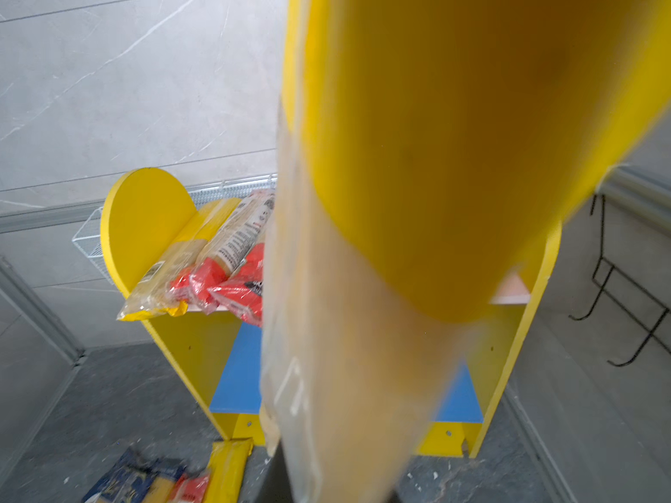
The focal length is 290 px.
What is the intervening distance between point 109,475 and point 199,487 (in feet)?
0.699

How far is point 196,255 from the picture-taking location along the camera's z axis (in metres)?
0.400

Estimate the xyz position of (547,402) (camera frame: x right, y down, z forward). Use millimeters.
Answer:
(420, 281, 588)

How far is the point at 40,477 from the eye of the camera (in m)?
0.609

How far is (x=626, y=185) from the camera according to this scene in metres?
0.353

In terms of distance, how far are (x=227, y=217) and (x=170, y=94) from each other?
0.272 m

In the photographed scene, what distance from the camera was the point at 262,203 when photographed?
486 mm

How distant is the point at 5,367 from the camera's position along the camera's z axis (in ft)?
2.310

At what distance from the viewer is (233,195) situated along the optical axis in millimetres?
626

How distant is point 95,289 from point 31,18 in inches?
22.84

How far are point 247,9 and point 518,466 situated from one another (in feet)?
2.962

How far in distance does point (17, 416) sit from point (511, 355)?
1.128 meters

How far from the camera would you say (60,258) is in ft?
2.374

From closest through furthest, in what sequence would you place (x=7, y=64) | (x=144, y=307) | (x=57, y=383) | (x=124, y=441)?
(x=144, y=307)
(x=7, y=64)
(x=124, y=441)
(x=57, y=383)

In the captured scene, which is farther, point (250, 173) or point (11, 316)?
point (11, 316)

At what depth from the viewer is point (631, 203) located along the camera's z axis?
348 millimetres

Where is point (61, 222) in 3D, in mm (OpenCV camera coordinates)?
(-634, -64, 651)

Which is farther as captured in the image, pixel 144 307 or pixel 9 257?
pixel 9 257

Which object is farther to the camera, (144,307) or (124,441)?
(124,441)

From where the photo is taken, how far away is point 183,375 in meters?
0.478

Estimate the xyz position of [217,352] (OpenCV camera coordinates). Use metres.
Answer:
(-0.238, 0.190, 0.573)

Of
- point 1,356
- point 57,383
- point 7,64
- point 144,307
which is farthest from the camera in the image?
point 57,383

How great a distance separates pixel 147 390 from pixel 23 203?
50.3cm
